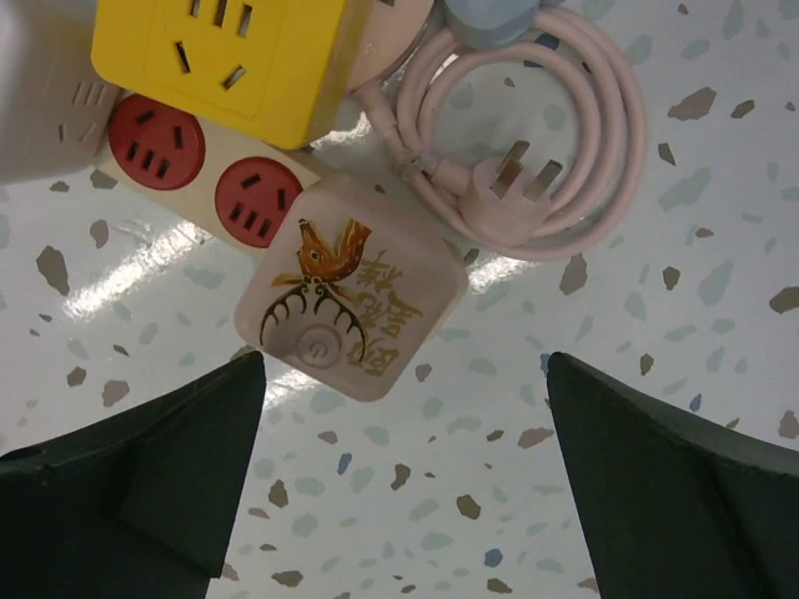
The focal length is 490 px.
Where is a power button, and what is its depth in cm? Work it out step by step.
Location: (320, 342)
Opposite edges: (297, 346), (341, 346)
Span in pixels = 341 - 297 = 44 px
Real span: about 1.4 cm
Depth = focal length * real span / span in pixels = 490 * 1.4 / 44 = 15.6 cm
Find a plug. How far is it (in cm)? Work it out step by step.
Location: (506, 202)
Opposite edges: (474, 169), (546, 218)
Span in pixels = sqrt((546 - 474)^2 + (218 - 169)^2) = 87 px
Real span: about 3.6 cm
Depth = focal length * real span / span in pixels = 490 * 3.6 / 87 = 20.3 cm
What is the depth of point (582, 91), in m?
0.204
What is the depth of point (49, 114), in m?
0.149
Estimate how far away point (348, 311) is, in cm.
15.1
